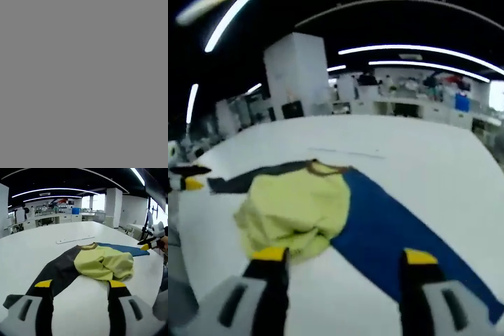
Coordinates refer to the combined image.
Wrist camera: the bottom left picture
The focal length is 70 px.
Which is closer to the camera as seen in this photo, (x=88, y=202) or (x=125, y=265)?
(x=125, y=265)

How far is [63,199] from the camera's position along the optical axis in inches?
207.20

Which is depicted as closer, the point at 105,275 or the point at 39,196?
the point at 105,275

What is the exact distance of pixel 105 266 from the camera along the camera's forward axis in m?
0.251

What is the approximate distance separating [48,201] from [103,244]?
703.7 centimetres

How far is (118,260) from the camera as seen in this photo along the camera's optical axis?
24.0 centimetres

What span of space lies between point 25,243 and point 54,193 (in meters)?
6.809

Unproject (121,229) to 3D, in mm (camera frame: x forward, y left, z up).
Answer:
(4164, -2414, 1447)

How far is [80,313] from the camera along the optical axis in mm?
147

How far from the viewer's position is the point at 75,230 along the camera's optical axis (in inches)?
27.82

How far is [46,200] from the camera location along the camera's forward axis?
15.649ft

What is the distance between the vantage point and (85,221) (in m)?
1.127

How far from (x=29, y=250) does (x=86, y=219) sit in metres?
3.284

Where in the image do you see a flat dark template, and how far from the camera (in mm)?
(58, 269), 265 mm

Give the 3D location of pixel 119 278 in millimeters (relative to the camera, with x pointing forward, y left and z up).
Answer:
(248, -137, -101)

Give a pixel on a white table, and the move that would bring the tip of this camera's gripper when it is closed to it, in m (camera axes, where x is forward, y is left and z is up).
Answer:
(17, 259), offset (0.155, 0.357, 0.005)

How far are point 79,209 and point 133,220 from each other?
3645 millimetres

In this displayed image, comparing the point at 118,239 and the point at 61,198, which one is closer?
the point at 118,239

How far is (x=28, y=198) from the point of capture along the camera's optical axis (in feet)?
11.859

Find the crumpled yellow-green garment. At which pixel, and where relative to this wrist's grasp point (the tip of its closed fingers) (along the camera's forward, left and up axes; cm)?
(104, 263), offset (13.0, -8.4, 0.6)
